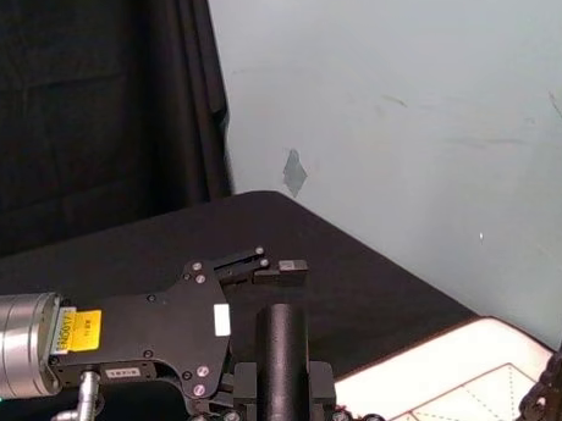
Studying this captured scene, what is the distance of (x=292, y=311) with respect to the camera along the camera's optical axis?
169 millimetres

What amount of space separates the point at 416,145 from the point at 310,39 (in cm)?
20.1

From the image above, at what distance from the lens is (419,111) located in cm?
45.4

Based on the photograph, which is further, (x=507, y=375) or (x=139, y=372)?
(x=507, y=375)

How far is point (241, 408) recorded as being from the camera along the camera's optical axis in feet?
0.48

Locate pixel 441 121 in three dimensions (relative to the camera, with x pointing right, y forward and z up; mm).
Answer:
(142, 435, 79)

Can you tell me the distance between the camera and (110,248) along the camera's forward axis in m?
0.64

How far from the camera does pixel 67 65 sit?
30.37 inches

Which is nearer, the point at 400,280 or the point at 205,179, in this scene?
the point at 400,280

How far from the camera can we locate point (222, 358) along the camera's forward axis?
24.2 centimetres

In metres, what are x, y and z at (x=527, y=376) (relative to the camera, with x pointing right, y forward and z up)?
(0.186, 0.365, -0.126)

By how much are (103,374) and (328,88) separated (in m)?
0.42

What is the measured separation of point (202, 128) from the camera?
889 mm

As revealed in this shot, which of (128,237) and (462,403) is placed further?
(128,237)

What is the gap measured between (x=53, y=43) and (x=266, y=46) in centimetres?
35.1

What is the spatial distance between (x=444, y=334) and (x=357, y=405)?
0.357 ft

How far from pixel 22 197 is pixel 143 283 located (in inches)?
14.73

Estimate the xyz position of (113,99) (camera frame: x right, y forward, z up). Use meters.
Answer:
(-0.294, 0.834, 0.194)

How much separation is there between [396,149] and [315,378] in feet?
1.23

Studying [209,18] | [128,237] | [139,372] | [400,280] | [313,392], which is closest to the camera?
[313,392]

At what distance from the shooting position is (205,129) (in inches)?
34.96

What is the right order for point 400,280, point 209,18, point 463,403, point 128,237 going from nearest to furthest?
point 463,403
point 400,280
point 128,237
point 209,18

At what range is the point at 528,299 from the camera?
0.40 meters
